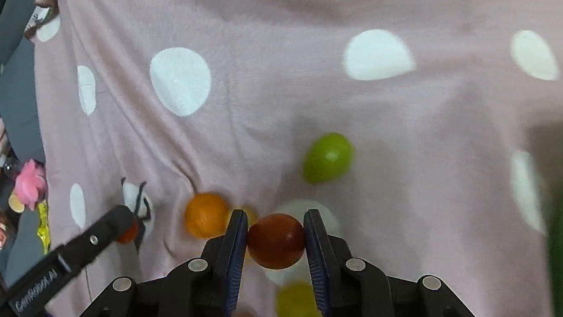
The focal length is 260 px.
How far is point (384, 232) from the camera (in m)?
0.165
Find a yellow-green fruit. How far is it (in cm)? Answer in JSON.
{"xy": [298, 311], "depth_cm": 13.4}
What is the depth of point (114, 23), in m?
0.217
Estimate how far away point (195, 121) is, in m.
0.241
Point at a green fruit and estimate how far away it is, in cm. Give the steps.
Position in the image: (328, 158)
Edge pixels: (303, 177), (350, 141)
Size in the image = √((350 − 303)² + (177 − 141)²) = 59 px
Physical size ≈ 4.6 cm
Distance from the camera = focal length × physical size / size in the image = 260 × 4.6 / 59 = 20.3 cm
